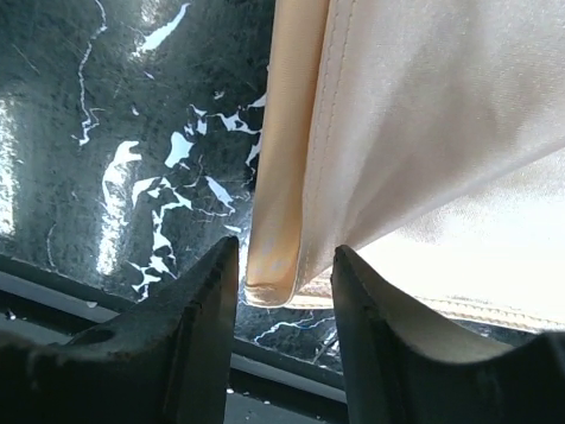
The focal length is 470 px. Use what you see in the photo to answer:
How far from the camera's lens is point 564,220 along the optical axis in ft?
0.460

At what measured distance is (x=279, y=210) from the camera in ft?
0.461

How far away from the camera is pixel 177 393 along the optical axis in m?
0.074

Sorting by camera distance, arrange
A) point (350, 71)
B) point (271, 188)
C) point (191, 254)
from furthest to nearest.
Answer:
point (191, 254) → point (271, 188) → point (350, 71)

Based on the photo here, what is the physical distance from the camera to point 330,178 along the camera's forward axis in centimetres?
13.3

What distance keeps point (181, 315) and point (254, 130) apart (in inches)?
2.72

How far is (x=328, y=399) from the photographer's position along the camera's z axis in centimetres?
24.1

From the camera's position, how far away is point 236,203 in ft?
0.529

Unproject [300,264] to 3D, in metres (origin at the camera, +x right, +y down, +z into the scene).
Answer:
(0.006, 0.017, 0.151)

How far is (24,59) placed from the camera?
0.137 meters

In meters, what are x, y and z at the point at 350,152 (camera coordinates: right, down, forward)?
(0.019, -0.017, 0.129)

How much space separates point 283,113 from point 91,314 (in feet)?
0.504

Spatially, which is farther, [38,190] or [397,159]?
[38,190]

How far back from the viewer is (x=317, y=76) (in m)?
0.116

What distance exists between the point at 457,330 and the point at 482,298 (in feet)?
0.314

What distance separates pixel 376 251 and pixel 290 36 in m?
0.077

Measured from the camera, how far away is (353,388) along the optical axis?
0.105 meters

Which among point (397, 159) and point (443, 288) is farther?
point (443, 288)

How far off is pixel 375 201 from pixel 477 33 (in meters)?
0.053

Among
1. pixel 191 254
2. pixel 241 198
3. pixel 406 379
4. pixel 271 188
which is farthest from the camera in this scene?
pixel 191 254

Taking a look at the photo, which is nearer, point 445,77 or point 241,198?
point 445,77

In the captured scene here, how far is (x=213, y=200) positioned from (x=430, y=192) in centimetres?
7.2

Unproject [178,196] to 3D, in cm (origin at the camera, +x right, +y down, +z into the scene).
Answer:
(-3.6, -0.5, 16.3)
